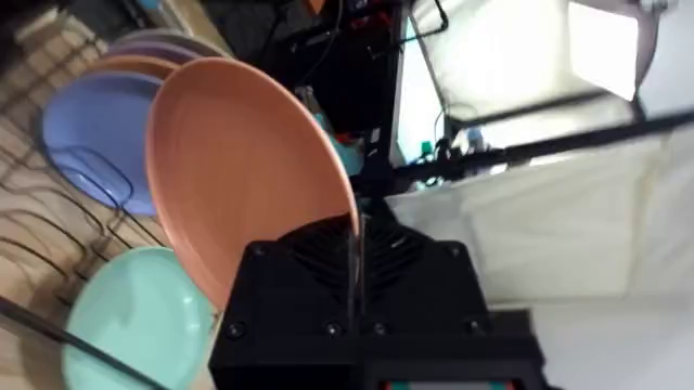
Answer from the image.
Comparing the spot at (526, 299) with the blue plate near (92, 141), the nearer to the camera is the blue plate near (92, 141).
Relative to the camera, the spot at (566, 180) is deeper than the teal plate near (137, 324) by 0.90 m.
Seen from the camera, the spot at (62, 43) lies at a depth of 0.43 m.
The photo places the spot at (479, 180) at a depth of 1.41 m.
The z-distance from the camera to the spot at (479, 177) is 1.41 m.
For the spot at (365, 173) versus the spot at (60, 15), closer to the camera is the spot at (60, 15).
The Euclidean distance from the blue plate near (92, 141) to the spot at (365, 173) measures 1.21 m.
